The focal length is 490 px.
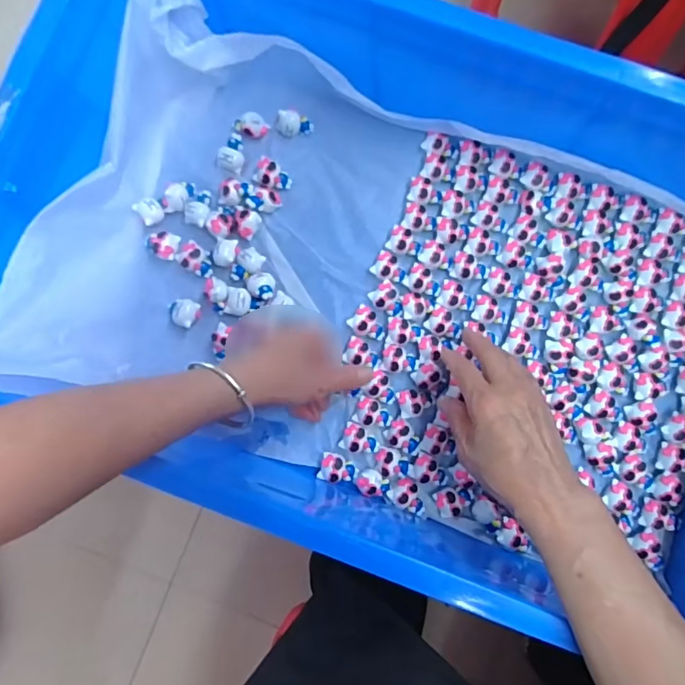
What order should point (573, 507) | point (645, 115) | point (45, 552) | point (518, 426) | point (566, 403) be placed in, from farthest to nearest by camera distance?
point (45, 552) > point (645, 115) > point (566, 403) > point (518, 426) > point (573, 507)

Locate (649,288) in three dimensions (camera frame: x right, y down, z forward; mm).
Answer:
(288, -50, 435)

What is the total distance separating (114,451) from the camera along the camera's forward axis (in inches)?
11.70

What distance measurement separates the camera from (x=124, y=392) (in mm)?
299

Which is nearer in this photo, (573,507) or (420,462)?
(573,507)

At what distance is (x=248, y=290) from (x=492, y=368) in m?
0.24

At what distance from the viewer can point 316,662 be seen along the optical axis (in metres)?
0.43

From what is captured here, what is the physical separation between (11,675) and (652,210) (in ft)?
4.34

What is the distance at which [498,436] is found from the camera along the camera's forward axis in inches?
12.94

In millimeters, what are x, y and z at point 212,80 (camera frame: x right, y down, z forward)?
(-126, -263, 524)

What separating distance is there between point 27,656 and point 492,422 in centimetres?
111.1

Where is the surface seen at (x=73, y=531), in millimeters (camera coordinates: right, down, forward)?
(-508, 367, 1004)

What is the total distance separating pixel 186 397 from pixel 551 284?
0.34 metres

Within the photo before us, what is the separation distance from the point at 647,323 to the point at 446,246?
0.648ft

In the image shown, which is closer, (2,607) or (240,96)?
(240,96)

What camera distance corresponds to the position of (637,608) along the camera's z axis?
0.854ft

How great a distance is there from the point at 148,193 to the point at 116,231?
0.05m

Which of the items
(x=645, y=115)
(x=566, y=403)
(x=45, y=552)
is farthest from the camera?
(x=45, y=552)

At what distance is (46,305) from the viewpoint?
44.5 cm

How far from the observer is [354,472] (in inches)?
17.80

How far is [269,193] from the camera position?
1.596 ft

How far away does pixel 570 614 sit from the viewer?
0.28 m

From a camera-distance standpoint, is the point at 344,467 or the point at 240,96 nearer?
the point at 344,467
